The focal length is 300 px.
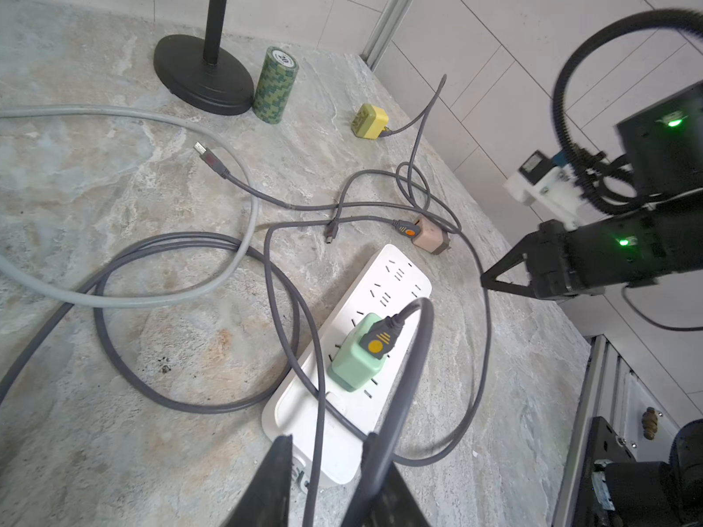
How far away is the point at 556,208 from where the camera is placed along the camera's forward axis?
0.313m

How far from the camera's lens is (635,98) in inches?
19.10

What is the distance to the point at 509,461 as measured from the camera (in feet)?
1.020

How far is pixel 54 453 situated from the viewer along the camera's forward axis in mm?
141

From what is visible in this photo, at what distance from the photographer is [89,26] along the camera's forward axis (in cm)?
30.1

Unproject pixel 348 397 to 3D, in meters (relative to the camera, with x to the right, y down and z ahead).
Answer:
(-0.004, 0.094, 0.217)

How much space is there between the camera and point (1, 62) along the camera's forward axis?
231mm

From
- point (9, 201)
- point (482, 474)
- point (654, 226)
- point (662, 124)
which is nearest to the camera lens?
point (9, 201)

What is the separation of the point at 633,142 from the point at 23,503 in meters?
0.420

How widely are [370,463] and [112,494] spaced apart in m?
0.169

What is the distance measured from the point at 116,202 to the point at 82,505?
19.3 centimetres

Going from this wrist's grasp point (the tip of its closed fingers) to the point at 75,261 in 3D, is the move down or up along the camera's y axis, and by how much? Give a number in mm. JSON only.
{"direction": "up", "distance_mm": 56}

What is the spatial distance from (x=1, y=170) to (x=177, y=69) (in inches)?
7.66

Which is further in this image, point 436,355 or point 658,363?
point 658,363

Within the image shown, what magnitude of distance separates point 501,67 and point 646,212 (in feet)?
1.387

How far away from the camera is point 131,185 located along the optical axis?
23.8 centimetres

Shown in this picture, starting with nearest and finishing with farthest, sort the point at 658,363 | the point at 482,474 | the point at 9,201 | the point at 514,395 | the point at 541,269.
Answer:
the point at 9,201 < the point at 482,474 < the point at 541,269 < the point at 514,395 < the point at 658,363

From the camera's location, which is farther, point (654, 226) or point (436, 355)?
point (436, 355)

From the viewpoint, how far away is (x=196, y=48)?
0.349 m

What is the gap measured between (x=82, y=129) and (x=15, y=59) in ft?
0.272

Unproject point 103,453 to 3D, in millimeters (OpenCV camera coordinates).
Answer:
(-141, 101, 151)

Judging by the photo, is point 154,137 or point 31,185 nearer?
point 31,185

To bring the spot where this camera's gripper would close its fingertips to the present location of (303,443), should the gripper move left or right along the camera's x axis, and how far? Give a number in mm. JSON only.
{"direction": "left", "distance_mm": 24}

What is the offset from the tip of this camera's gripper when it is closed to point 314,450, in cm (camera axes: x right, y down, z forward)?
(-1.7, 5.8, 9.1)

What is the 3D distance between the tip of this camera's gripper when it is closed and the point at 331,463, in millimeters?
118

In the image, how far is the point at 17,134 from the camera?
8.27 inches

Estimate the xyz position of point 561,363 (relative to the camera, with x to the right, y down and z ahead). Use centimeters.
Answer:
(30.8, 14.0, 45.6)
